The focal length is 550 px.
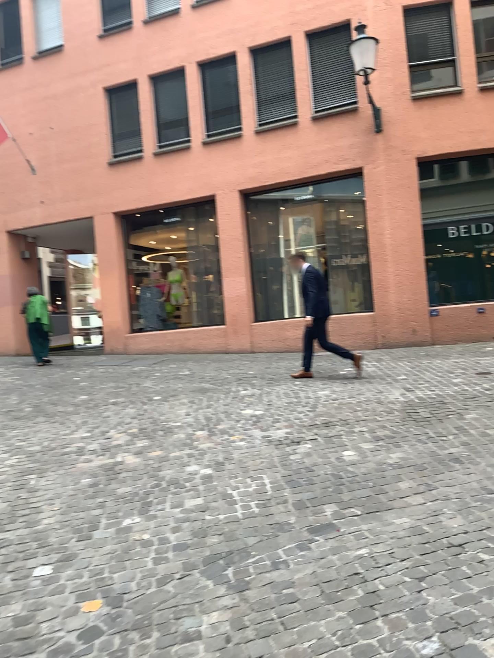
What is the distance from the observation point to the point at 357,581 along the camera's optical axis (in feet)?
7.78

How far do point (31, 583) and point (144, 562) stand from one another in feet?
1.81

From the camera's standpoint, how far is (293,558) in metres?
2.68

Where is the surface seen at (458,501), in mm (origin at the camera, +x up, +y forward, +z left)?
(-1008, 3062, -1190)

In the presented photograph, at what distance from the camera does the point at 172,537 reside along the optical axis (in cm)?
304

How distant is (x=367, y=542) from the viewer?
2.72m

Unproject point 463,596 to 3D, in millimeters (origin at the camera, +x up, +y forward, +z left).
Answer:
(-1071, 2127, -847)

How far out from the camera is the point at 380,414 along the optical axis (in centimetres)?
498

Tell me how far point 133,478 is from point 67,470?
627 millimetres

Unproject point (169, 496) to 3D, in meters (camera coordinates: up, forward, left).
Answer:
(-1.14, 3.58, 0.50)

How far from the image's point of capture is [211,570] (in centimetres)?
266

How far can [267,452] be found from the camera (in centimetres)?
428

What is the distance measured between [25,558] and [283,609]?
4.95 ft

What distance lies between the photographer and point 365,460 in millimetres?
3902

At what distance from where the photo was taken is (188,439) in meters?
4.77
